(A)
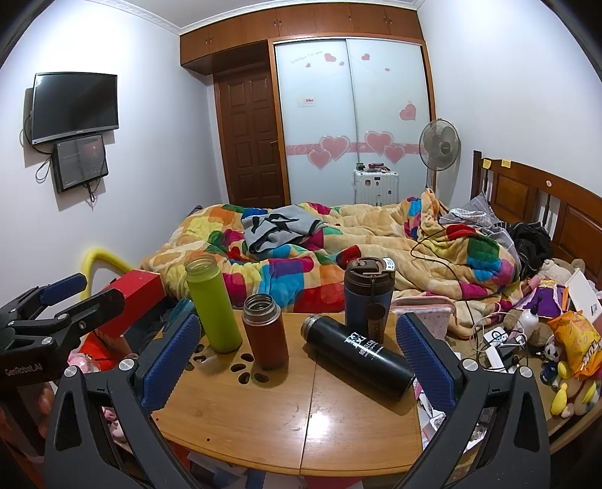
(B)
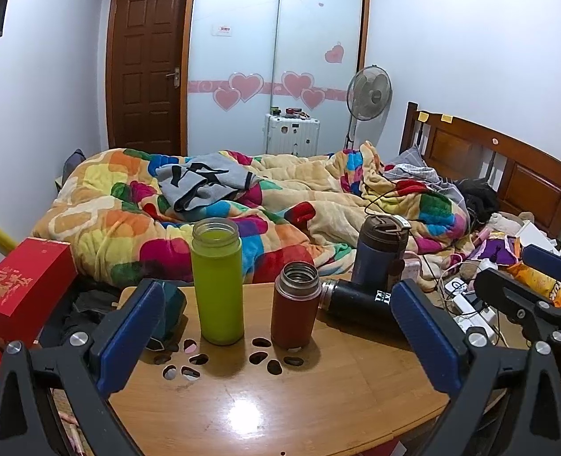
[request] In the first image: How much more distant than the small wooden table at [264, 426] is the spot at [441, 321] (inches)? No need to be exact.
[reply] 10
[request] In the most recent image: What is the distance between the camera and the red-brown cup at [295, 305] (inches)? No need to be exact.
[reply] 13
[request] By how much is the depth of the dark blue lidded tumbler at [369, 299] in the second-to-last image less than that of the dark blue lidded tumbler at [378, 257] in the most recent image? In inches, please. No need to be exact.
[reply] 3
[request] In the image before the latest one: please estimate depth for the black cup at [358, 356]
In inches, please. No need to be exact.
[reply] 12
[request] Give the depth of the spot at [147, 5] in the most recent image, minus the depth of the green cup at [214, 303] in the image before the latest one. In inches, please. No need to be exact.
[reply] 56
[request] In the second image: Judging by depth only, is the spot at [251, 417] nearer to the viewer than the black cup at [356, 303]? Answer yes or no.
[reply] yes
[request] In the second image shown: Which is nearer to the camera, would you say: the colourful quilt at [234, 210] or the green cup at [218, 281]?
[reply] green cup
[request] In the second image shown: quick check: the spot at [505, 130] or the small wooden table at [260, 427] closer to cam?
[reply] small wooden table at [260, 427]
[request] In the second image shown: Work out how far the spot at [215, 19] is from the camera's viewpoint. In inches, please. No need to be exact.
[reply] 65
